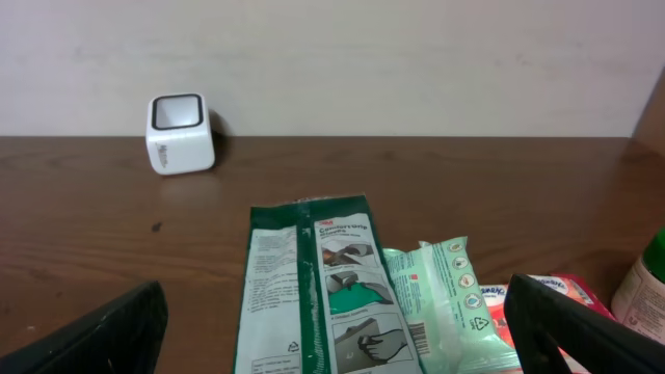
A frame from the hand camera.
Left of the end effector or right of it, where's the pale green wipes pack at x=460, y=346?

right

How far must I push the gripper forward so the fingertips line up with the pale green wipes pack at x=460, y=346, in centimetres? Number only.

8.9

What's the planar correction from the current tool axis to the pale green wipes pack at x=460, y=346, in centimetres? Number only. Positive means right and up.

8.8, -12.1

